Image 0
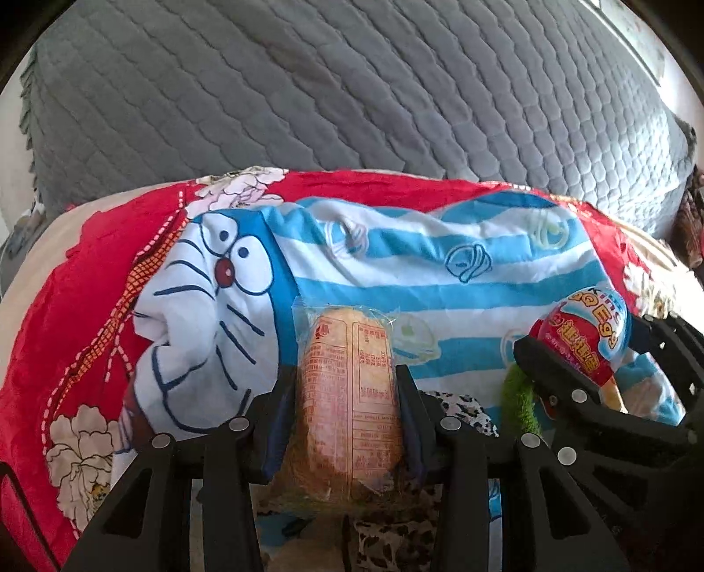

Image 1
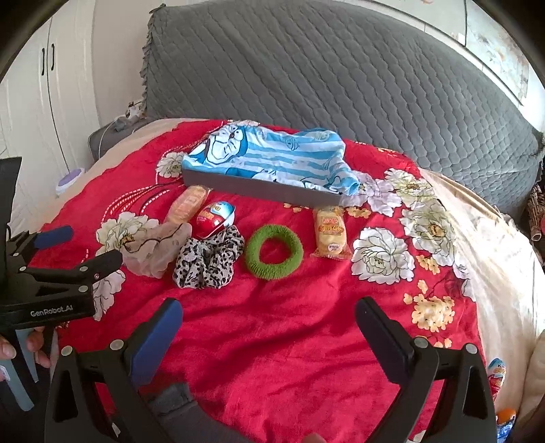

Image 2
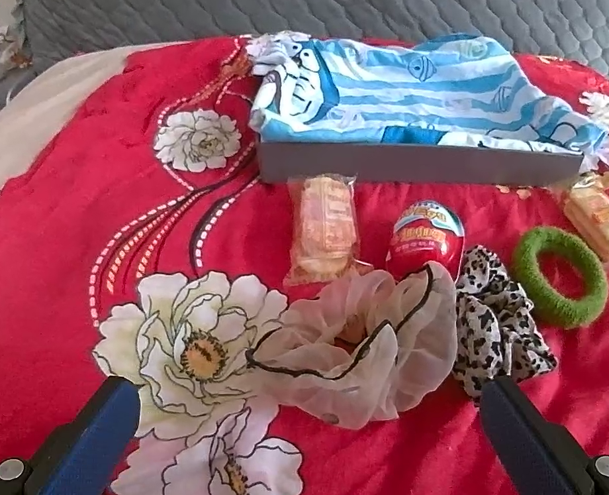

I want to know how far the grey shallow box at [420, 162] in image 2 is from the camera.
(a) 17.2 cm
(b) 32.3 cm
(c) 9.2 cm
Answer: (b)
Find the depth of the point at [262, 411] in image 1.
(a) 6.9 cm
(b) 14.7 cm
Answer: (b)
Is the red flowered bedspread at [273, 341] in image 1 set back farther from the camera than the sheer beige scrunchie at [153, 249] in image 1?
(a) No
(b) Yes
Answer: (a)
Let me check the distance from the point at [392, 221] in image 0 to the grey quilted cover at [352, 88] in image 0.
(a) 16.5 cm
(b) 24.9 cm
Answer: (b)
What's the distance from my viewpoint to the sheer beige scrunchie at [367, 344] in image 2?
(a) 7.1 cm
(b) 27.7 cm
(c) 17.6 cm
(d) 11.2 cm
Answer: (c)
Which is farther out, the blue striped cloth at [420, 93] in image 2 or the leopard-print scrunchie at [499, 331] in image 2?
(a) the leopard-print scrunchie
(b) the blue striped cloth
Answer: (b)
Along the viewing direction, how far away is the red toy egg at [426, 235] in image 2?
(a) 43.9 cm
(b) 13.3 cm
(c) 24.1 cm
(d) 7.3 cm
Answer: (c)
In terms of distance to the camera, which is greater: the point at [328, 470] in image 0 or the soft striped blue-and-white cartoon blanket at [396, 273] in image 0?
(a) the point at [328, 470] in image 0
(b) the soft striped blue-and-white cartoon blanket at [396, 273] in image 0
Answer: (b)
